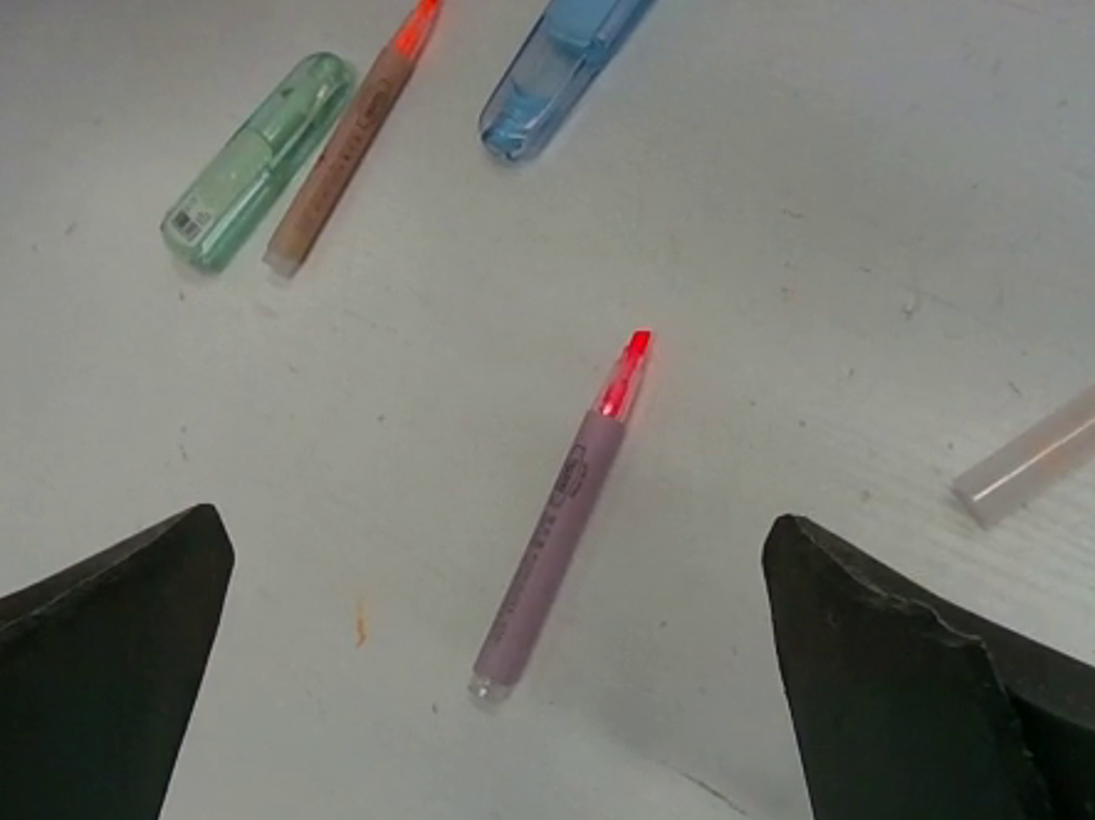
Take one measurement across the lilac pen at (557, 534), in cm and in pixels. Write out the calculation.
Real size ≈ 10.9 cm
Endpoints: (483, 703), (646, 333)
Size in pixels = √((646 − 483)² + (703 − 333)²) = 404 px
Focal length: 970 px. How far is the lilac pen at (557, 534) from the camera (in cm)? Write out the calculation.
Depth = focal length × real size / size in pixels = 970 × 10.9 / 404 = 26.2 cm
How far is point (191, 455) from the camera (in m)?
0.317
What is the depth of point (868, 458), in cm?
23.8
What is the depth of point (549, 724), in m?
0.252
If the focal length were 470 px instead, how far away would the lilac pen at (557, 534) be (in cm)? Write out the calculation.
Depth = focal length × real size / size in pixels = 470 × 10.9 / 404 = 12.7 cm
